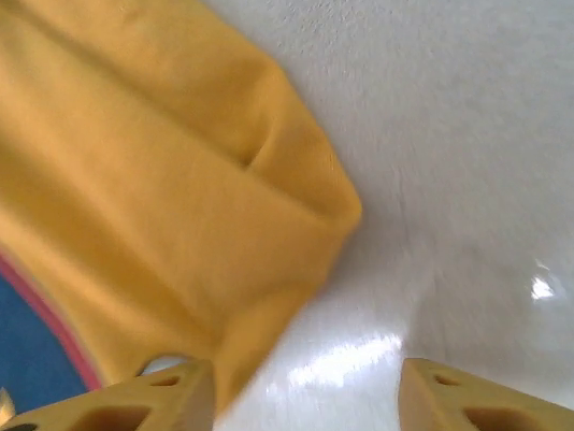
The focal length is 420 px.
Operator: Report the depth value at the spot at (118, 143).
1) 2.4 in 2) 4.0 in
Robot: 2)
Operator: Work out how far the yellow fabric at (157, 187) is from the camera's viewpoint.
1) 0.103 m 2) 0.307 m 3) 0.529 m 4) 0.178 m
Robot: 1)
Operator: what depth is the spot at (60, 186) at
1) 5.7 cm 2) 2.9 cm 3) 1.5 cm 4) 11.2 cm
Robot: 4)
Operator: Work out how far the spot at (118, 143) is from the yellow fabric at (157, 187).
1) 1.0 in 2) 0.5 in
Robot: 2)
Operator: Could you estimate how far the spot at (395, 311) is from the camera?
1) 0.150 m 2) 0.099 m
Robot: 2)
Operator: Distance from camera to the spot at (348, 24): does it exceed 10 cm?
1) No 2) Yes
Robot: 1)
